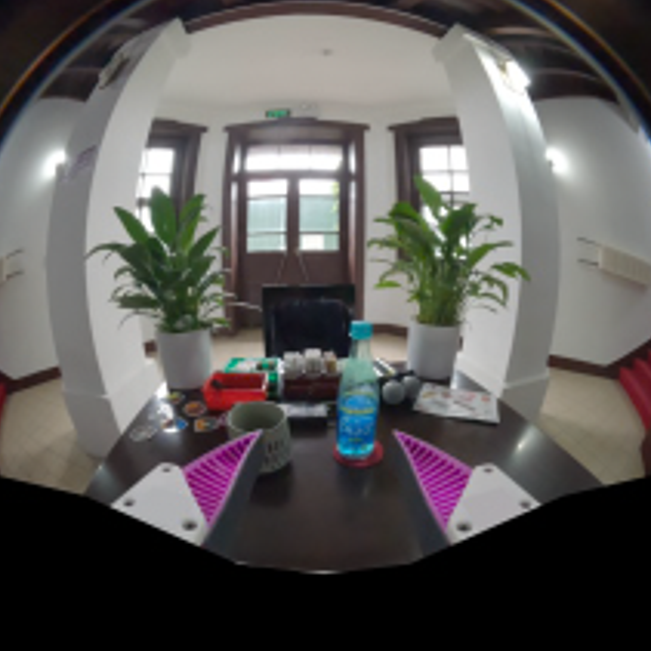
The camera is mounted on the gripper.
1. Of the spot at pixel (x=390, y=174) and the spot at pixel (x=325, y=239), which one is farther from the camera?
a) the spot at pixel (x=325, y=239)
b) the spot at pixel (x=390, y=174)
a
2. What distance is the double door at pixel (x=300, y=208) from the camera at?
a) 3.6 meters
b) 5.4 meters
a
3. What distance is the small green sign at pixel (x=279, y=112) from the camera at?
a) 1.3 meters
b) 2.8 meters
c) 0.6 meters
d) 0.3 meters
b
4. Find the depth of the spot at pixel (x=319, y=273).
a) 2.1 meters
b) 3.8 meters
b
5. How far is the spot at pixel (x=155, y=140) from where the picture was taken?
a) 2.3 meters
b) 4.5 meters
a
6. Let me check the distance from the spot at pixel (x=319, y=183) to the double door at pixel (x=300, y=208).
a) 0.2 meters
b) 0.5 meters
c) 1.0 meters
b
